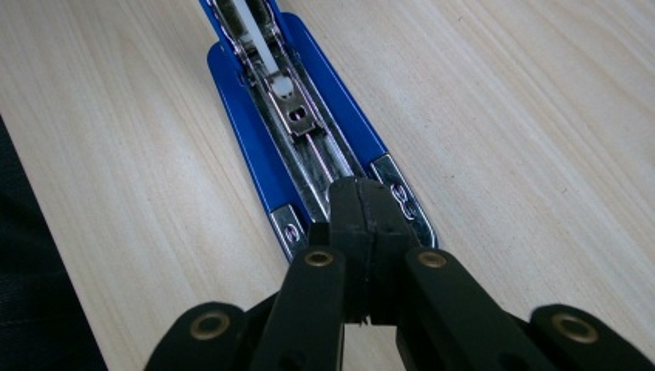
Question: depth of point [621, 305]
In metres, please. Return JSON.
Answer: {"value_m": 0.133}

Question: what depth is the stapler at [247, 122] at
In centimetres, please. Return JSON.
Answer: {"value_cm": 14.5}

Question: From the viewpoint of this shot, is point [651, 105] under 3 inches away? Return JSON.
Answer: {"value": false}

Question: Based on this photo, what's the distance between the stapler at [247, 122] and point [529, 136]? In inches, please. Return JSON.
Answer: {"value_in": 4.9}

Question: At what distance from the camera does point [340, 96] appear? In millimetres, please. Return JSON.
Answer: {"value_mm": 147}

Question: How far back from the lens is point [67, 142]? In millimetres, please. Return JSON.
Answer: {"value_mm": 159}

